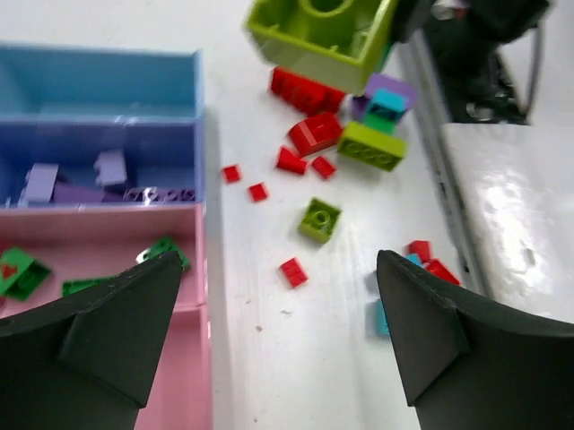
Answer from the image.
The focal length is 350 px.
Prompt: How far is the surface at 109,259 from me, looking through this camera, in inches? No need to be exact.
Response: about 12 inches

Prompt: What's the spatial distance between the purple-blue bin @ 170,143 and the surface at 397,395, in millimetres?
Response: about 295 millimetres

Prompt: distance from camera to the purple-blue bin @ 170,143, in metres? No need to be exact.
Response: about 0.31 metres

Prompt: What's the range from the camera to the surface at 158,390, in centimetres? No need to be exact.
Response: about 27 centimetres

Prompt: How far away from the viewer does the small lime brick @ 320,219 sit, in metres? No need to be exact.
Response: about 0.34 metres

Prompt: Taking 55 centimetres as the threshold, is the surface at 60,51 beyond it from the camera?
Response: no

